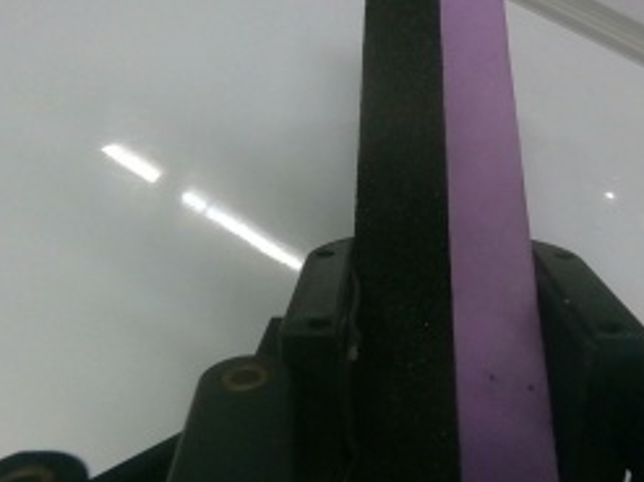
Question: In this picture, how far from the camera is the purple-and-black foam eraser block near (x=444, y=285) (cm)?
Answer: It's roughly 8.9 centimetres from the lens.

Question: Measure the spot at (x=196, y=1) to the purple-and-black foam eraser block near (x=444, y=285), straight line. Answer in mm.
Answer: Straight line: 136 millimetres.

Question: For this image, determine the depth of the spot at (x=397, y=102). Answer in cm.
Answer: I'd say 11.2 centimetres.

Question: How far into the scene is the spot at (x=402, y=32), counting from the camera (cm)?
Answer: Close to 12.5 centimetres.

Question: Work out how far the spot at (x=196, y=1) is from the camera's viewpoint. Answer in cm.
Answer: It's roughly 18.2 centimetres from the lens.

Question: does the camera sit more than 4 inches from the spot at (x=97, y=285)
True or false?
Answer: true

